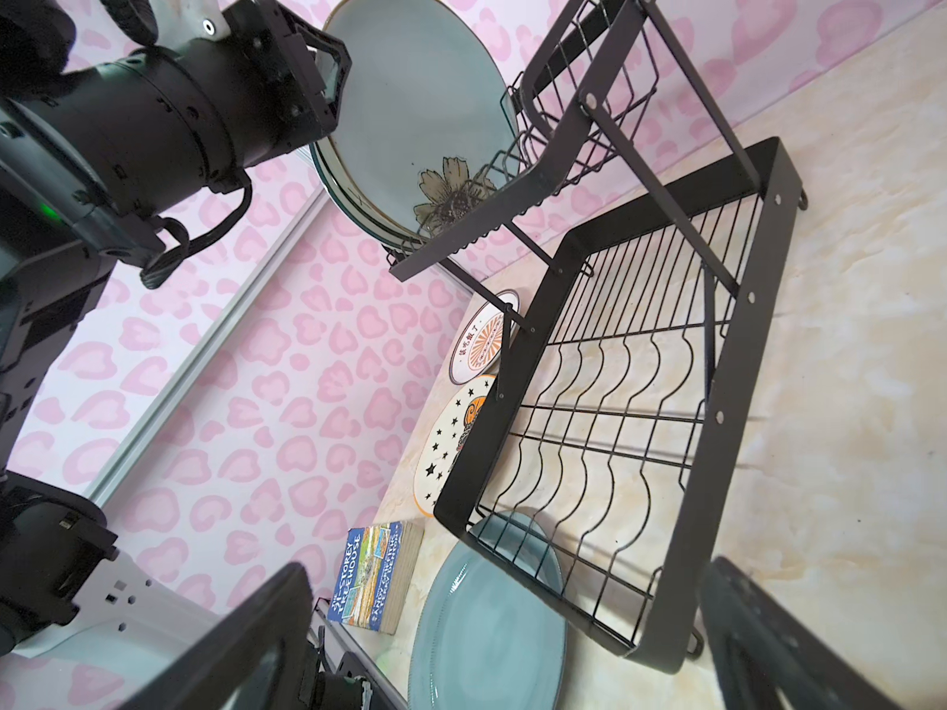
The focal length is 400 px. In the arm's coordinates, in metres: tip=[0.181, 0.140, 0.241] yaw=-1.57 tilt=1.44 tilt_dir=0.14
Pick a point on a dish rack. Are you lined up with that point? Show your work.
Dish rack: at (605, 439)
Going straight down, the gripper lands: below the picture
Offset right in the picture ≈ -0.087 m
Offset up in the picture ≈ 0.230 m
Picture right, in the arm's axes = (cos(yaw), sin(yaw)) = (cos(-1.57), sin(-1.57)) = (0.001, -1.000)
Picture up, in the arm's axes = (-sin(yaw), cos(yaw)) = (1.000, 0.001)
Move = offset right * picture right + offset up * picture up = -0.087 * (0.001, -1.000) + 0.230 * (1.000, 0.001) = (0.230, 0.087) m
New position = tip + move = (0.181, 0.140) + (0.230, 0.087) = (0.411, 0.227) m
Length of the move = sqrt(0.230^2 + 0.087^2) = 0.246 m
Lined up (within 0.02 m)? 0.246 >= 0.02, so no
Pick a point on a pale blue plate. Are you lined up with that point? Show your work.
Pale blue plate: at (490, 639)
Going straight down, the gripper lands: below the picture
Offset right in the picture ≈ -0.259 m
Offset up in the picture ≈ 0.103 m
Picture right, in the arm's axes = (cos(yaw), sin(yaw)) = (cos(-1.57), sin(-1.57)) = (0.001, -1.000)
Picture up, in the arm's axes = (-sin(yaw), cos(yaw)) = (1.000, 0.001)
Move = offset right * picture right + offset up * picture up = -0.259 * (0.001, -1.000) + 0.103 * (1.000, 0.001) = (0.103, 0.259) m
New position = tip + move = (0.181, 0.140) + (0.103, 0.259) = (0.284, 0.399) m
Length of the move = sqrt(0.103^2 + 0.259^2) = 0.279 m
Lined up (within 0.02 m)? 0.279 >= 0.02, so no
